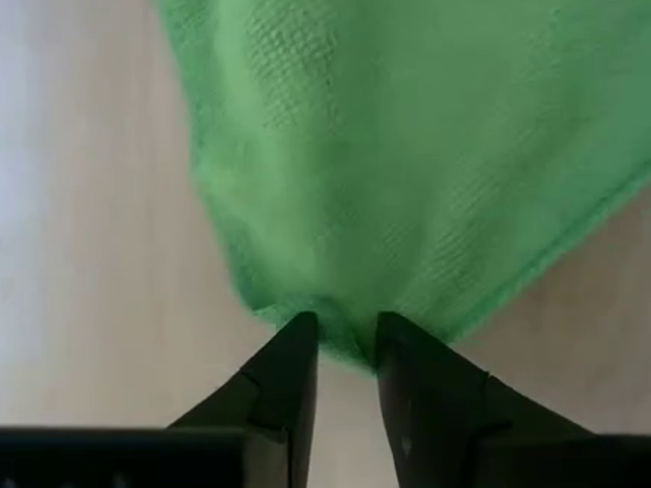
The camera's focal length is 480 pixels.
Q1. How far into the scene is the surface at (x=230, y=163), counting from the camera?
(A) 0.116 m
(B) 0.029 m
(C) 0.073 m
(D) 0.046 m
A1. A

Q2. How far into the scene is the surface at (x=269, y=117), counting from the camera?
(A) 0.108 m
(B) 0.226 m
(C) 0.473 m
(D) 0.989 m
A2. A

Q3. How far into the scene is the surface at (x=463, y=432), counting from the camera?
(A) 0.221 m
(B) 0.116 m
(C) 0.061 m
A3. C

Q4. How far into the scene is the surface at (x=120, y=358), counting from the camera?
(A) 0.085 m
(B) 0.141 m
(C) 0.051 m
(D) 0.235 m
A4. B

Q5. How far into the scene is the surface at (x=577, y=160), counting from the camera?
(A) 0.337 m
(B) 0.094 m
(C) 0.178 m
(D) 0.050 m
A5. B

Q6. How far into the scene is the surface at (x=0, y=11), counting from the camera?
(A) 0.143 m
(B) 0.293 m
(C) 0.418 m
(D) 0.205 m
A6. A

